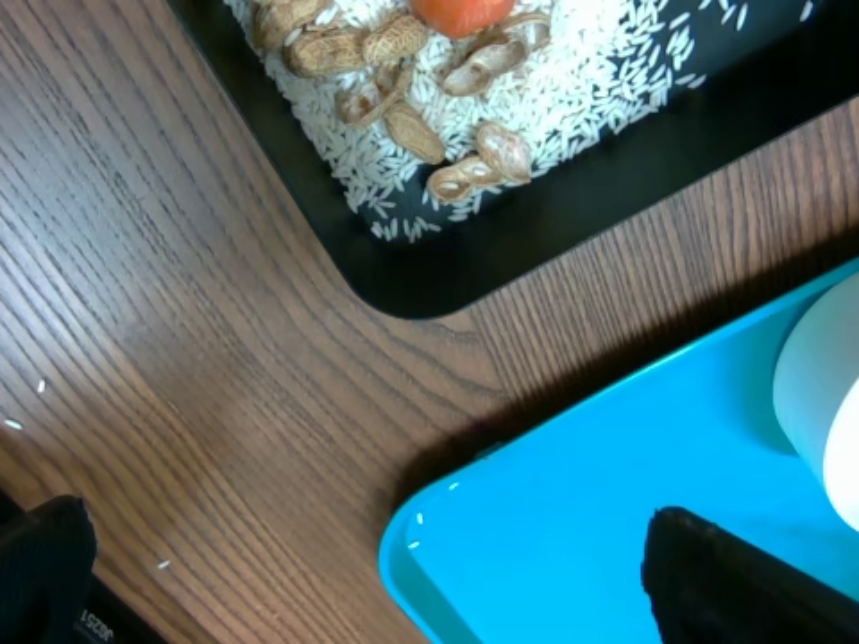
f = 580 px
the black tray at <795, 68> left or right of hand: right
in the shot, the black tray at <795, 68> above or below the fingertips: above
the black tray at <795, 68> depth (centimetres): 17
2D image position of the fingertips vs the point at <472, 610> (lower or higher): higher
